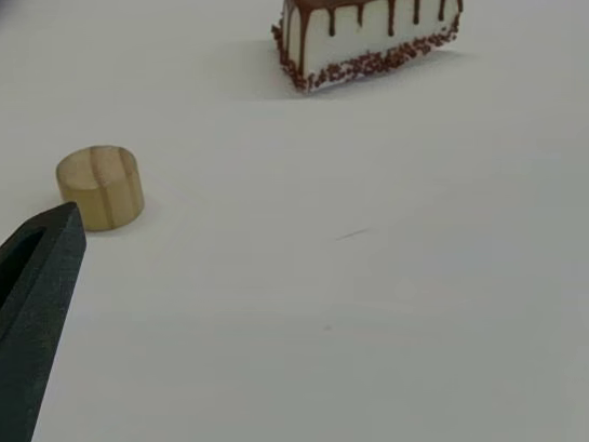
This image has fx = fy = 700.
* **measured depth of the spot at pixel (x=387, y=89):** 439 mm.
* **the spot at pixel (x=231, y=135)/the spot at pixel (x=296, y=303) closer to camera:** The spot at pixel (x=296, y=303).
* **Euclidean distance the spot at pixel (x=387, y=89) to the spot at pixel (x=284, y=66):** 70 mm.
